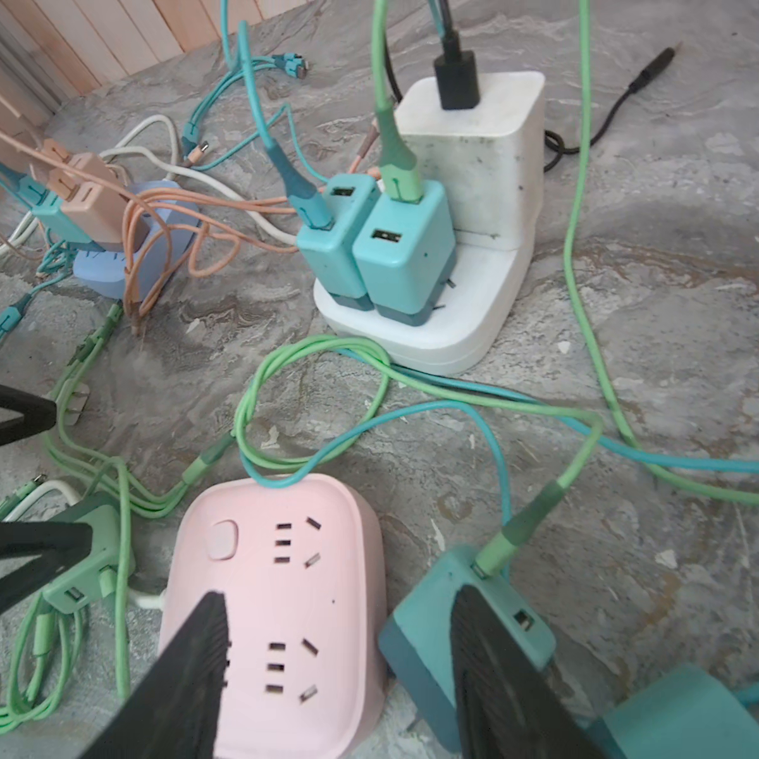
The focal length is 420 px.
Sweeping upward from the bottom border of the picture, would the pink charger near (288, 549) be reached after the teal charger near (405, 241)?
No.
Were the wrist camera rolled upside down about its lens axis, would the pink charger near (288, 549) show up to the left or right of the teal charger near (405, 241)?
Right.
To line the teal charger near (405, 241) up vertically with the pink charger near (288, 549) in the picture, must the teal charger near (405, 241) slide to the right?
No.
